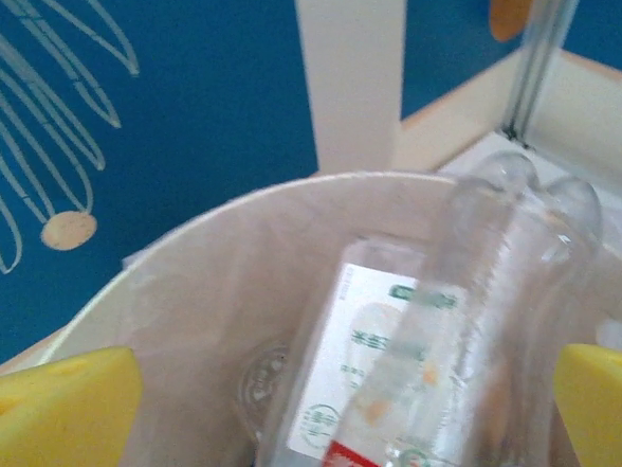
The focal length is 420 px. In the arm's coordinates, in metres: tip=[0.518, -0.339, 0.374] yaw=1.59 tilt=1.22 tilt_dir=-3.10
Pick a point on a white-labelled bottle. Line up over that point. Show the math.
White-labelled bottle: at (354, 361)
Where the gripper would land: (361, 462)
Gap right in the image ≈ 0.000 m
Gap up in the image ≈ 0.037 m
Image right, in the arm's axes = (cos(yaw), sin(yaw)) = (cos(1.59), sin(1.59)) = (-0.019, 1.000)
Image up, in the arm's axes = (-sin(yaw), cos(yaw)) = (-1.000, -0.019)
Move = gap right × image right + gap up × image up = 0.000 × (-0.019, 1.000) + 0.037 × (-1.000, -0.019) = (-0.037, -0.001) m
Target = tip + move = (0.518, -0.339) + (-0.037, -0.001) = (0.481, -0.340) m
Length of the move = √((-0.037)² + (-0.001)²) = 0.037 m
Lined up before moving (within 0.02 m)? 0.037 ≥ 0.02, so no
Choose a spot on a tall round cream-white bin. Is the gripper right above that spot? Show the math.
Tall round cream-white bin: at (190, 266)
Where the gripper would land: (361, 462)
Gap right in the image ≈ -0.077 m
Gap up in the image ≈ 0.081 m
Image right, in the arm's axes = (cos(yaw), sin(yaw)) = (cos(1.59), sin(1.59)) = (-0.019, 1.000)
Image up, in the arm's axes = (-sin(yaw), cos(yaw)) = (-1.000, -0.019)
Move = gap right × image right + gap up × image up = -0.077 × (-0.019, 1.000) + 0.081 × (-1.000, -0.019) = (-0.080, -0.079) m
Target = tip + move = (0.518, -0.339) + (-0.080, -0.079) = (0.438, -0.418) m
Length of the move = √((-0.080)² + (-0.079)²) = 0.112 m
Lined up (within 0.02 m)? 0.112 ≥ 0.02, so no
